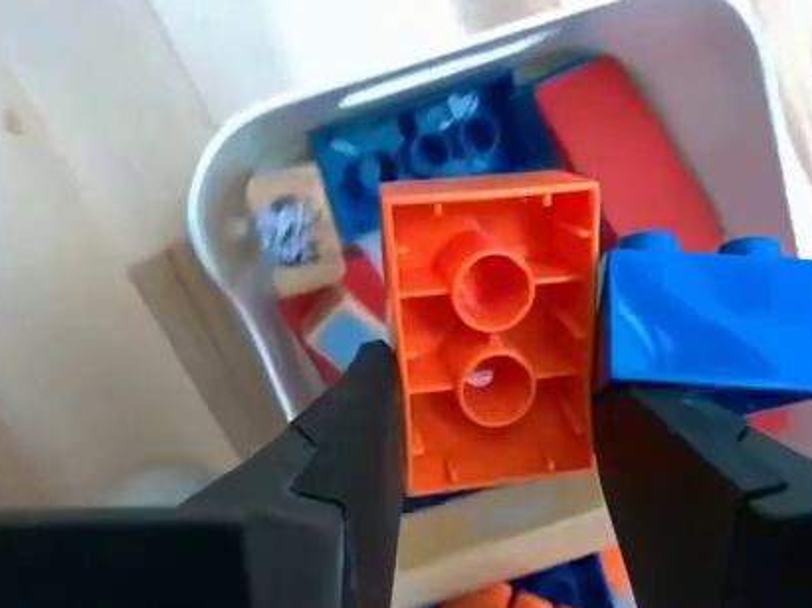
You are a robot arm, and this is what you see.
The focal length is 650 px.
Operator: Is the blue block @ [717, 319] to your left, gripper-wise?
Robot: Nope
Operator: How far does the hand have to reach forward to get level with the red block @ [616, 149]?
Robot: 8 cm
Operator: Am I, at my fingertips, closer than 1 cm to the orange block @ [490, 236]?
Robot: Nope
